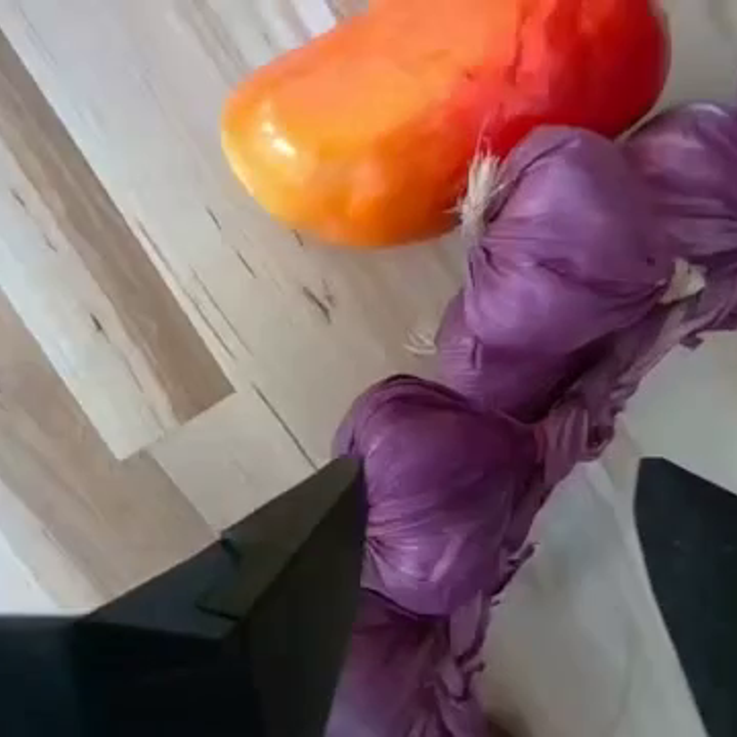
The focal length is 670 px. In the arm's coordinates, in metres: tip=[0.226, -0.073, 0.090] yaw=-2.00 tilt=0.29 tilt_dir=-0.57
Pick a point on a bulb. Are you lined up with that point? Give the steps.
Bulb: pixel (432, 492)
Where the gripper would land: (498, 456)
Gap right in the picture ≈ -0.013 m
Gap up in the picture ≈ -0.005 m
Picture right, in the arm's axes = (cos(yaw), sin(yaw)) = (cos(-2.00), sin(-2.00)) = (-0.416, -0.909)
Picture up, in the arm's axes = (-sin(yaw), cos(yaw)) = (0.909, -0.416)
Move = gap right × picture right + gap up × picture up = -0.013 × (-0.416, -0.909) + (-0.005) × (0.909, -0.416) = (0.001, 0.014) m
New position = tip + move = (0.226, -0.073) + (0.001, 0.014) = (0.227, -0.059) m
Distance to move = √(0.001² + 0.014²) = 0.014 m
Lined up (within 0.02 m)? 0.014 < 0.02, so yes
